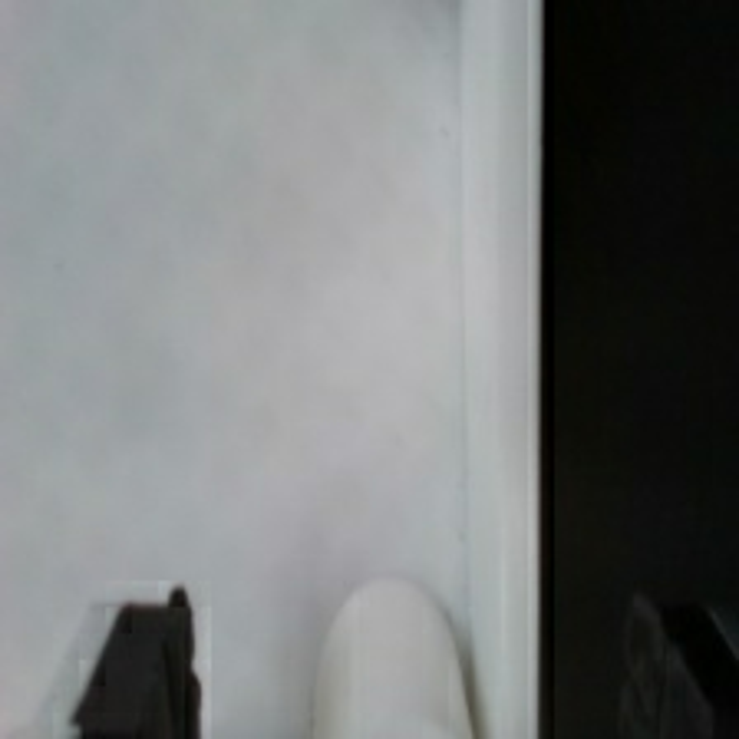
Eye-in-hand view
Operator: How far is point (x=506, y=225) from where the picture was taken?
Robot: About 104 millimetres from the camera.
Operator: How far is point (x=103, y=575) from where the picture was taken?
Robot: About 113 millimetres from the camera.
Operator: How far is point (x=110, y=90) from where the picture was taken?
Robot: About 97 millimetres from the camera.
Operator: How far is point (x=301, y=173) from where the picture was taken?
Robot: About 102 millimetres from the camera.
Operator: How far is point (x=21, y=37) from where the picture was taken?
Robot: About 95 millimetres from the camera.
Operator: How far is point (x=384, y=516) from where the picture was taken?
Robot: About 116 millimetres from the camera.
